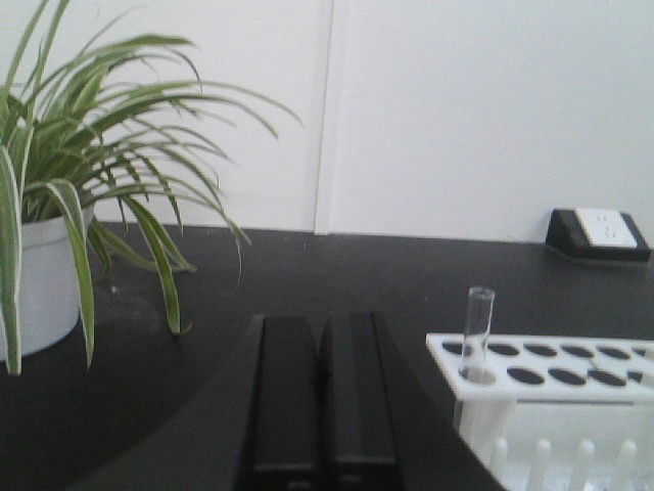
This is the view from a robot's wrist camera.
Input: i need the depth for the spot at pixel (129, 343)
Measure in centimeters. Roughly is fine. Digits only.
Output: 51
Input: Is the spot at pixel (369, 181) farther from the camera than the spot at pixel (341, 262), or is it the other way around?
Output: spot at pixel (369, 181)
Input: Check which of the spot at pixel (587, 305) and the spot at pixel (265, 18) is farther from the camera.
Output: spot at pixel (265, 18)
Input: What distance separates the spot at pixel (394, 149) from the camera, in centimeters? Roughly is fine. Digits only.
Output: 90
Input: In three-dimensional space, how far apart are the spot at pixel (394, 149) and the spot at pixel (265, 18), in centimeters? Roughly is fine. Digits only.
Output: 31
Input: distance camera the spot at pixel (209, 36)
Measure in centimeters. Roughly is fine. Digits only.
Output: 81
